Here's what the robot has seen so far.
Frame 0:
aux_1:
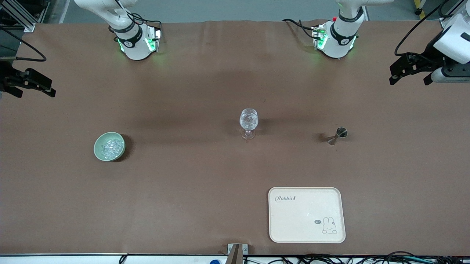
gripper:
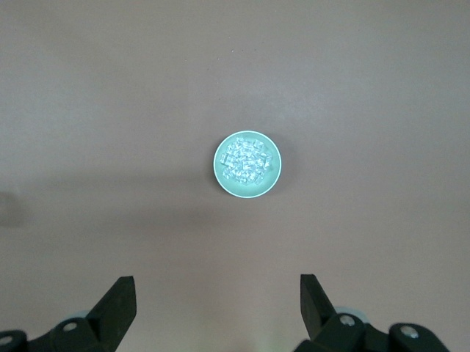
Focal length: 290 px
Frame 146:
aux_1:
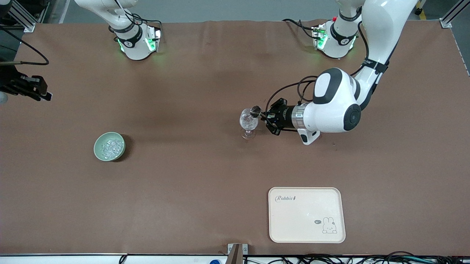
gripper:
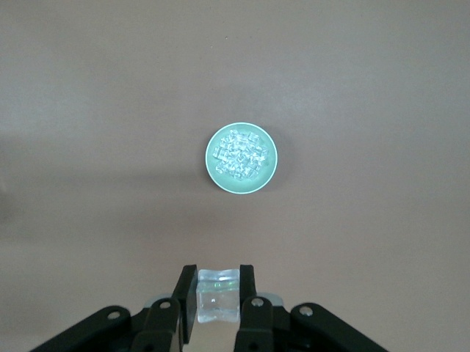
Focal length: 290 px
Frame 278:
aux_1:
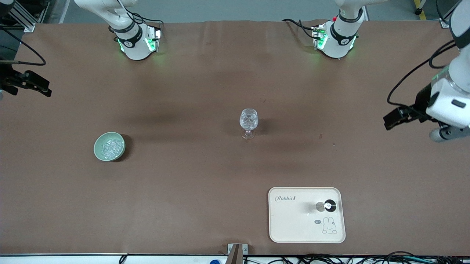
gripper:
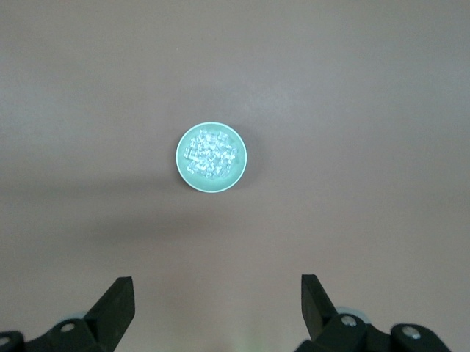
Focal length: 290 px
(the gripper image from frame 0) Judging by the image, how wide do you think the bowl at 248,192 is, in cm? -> 13.8
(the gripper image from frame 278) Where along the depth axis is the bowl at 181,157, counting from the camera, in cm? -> 55.2
